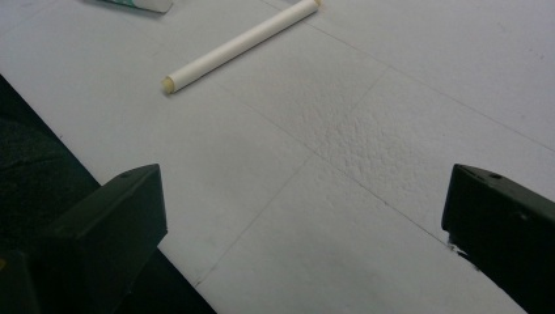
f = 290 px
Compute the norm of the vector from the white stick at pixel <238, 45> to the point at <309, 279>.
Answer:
0.177 metres
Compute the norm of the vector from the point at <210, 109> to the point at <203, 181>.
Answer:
0.057 metres
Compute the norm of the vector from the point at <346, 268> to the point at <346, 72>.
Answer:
0.140 metres
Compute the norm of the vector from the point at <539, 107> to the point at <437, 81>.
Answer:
0.066 metres
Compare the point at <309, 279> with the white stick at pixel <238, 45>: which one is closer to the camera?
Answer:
The point at <309, 279>
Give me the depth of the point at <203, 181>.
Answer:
0.189 metres
